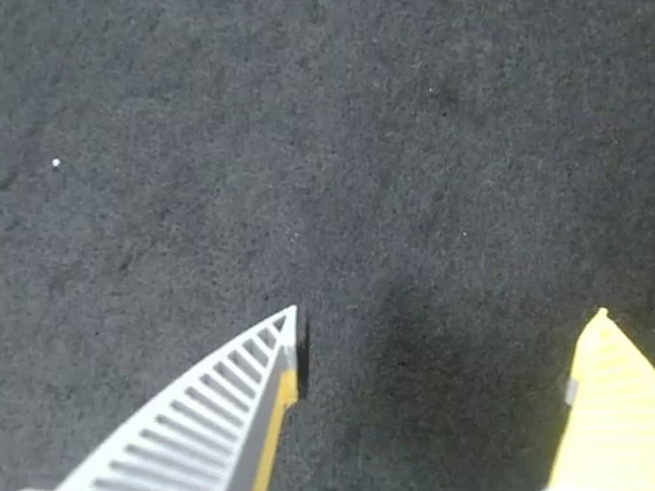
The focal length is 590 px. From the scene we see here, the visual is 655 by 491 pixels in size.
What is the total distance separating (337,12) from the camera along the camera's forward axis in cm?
16.6

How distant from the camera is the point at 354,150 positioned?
0.534 feet

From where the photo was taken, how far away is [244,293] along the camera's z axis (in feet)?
0.53

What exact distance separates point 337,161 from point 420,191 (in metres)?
0.02

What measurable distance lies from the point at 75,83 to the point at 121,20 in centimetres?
2.2

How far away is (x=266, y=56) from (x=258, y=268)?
6.0cm

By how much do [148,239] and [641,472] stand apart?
0.13 m

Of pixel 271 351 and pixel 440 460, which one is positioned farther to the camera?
pixel 440 460

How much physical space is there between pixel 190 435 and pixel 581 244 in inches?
4.56

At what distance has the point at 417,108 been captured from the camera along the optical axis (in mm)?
163

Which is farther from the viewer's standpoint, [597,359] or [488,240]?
[488,240]

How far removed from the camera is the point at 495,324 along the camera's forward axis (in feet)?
0.52

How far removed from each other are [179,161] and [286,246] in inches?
1.52

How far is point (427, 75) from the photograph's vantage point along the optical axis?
6.44 inches

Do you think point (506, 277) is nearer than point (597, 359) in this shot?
No

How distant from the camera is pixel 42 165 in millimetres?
166

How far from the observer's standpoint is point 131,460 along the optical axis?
3.41 inches

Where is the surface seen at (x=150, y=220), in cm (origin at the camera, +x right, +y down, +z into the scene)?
(-4.9, -0.7, 16.4)

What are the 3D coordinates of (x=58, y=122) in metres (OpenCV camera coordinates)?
(-0.076, -0.035, 0.167)

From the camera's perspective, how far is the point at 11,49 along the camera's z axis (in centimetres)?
16.9

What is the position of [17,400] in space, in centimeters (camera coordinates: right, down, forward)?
(-8.3, 4.2, 16.1)
